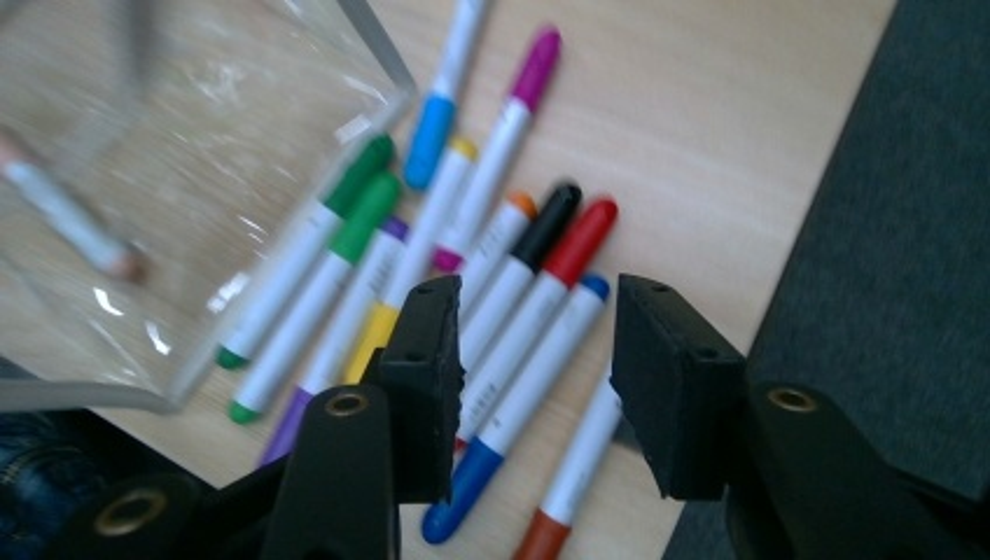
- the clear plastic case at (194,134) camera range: 0.27 m
